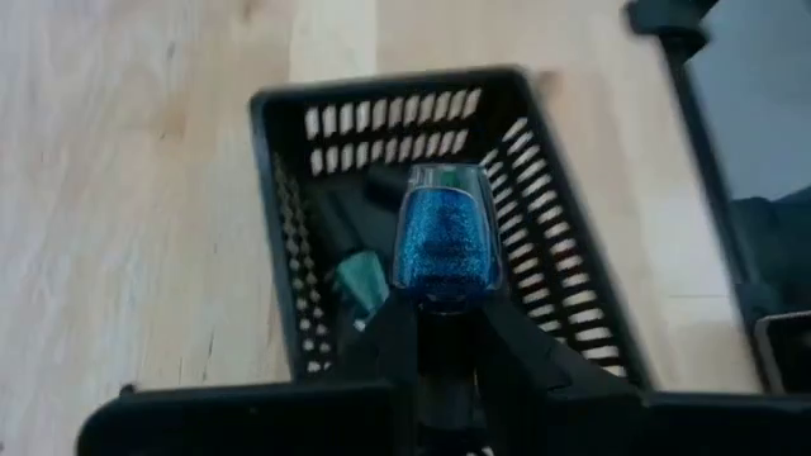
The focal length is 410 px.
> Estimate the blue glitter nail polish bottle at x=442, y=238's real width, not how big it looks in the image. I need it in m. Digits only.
0.022
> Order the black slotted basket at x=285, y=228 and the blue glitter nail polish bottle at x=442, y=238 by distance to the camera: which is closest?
blue glitter nail polish bottle
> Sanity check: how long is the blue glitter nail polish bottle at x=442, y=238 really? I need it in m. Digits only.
0.034
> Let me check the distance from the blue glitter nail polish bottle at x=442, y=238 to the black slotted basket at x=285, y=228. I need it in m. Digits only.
0.068
